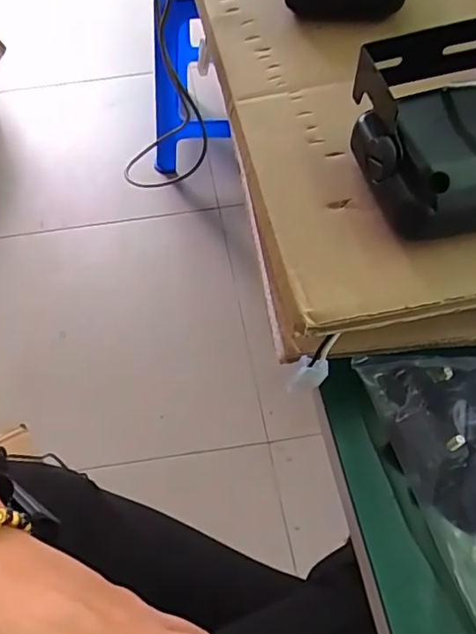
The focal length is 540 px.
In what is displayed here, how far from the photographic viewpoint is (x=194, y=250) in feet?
4.350

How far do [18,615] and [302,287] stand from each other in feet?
0.580

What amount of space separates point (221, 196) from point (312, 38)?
0.988 metres

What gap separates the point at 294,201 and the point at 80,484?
0.974 feet

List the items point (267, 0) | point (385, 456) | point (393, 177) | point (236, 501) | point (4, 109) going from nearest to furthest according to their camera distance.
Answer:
1. point (393, 177)
2. point (385, 456)
3. point (267, 0)
4. point (236, 501)
5. point (4, 109)

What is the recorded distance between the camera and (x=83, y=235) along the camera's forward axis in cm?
129.1

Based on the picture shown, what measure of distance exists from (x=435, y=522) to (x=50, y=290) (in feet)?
4.062

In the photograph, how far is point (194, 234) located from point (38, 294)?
0.419 m

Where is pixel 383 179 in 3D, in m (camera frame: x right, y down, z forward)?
(0.057, -0.054, 0.215)

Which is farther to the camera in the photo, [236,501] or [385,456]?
[236,501]

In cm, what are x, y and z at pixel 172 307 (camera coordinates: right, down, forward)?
(-16.1, -2.3, 132.1)

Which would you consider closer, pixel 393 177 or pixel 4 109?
pixel 393 177

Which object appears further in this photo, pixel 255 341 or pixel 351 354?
pixel 255 341

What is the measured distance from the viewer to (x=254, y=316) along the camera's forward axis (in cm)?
120.3

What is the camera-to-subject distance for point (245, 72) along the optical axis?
0.282 metres

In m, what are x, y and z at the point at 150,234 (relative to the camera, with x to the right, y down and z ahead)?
(-0.214, -0.202, 1.306)

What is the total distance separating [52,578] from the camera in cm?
24.1

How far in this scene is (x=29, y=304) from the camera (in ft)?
4.339

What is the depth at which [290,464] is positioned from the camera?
990 mm

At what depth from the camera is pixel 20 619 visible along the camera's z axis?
219 millimetres

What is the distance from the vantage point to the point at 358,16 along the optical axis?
29.7 centimetres

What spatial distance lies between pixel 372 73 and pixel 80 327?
3.944ft

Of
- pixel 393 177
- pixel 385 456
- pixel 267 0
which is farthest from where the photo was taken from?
pixel 267 0
